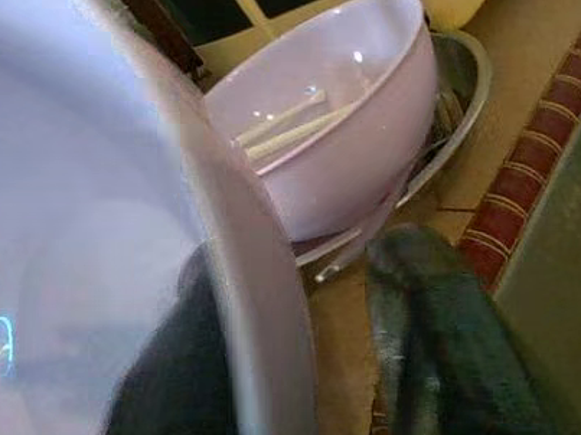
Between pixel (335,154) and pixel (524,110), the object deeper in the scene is pixel (524,110).
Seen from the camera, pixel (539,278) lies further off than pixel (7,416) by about 3.7in.
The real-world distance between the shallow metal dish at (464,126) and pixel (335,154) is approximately 2.0in.
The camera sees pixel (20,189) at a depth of 4.8in.
